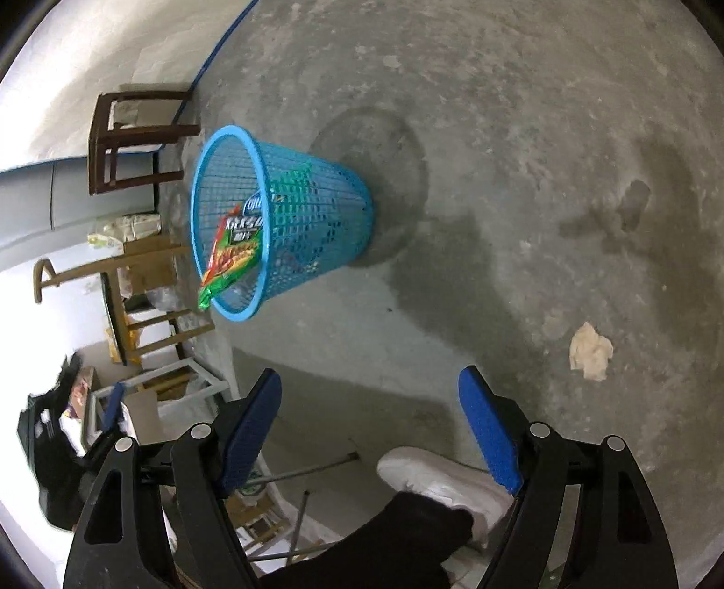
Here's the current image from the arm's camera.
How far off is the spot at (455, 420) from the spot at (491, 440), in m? 0.405 meters or so.
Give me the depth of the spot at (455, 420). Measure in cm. Close to 42.8 centimeters.
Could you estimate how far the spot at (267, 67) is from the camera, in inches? I'd say 20.8 inches.
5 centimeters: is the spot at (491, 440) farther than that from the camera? Yes
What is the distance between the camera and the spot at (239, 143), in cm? Looks like 34.8 centimeters.
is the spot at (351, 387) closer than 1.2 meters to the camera Yes
